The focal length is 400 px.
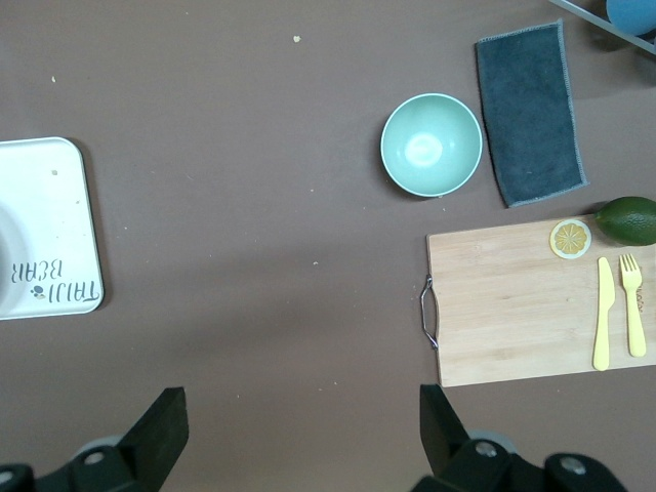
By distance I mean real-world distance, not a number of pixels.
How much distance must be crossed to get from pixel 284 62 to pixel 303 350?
0.42 m

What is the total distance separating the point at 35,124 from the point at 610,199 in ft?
2.79

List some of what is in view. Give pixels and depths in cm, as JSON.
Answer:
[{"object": "tray", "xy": [46, 226], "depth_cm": 59.2}]

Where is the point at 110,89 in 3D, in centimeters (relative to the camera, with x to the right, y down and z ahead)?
(-31.9, -22.9, 56.9)

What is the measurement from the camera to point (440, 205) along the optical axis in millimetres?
580

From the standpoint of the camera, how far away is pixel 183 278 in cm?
60.2

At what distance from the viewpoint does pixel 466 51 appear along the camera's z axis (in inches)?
21.74

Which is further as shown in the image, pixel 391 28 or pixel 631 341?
pixel 631 341

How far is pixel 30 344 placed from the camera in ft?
2.03

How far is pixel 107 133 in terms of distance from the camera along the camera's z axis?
1.893 feet

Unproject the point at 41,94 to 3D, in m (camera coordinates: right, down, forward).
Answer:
(-0.421, -0.222, 0.572)

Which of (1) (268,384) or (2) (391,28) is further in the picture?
(1) (268,384)

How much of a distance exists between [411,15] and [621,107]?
0.32m

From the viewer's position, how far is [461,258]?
58.4 centimetres

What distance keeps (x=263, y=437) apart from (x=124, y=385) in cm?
23.6

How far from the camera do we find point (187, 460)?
25.24 inches

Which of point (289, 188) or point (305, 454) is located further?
point (305, 454)

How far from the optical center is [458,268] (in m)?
0.59
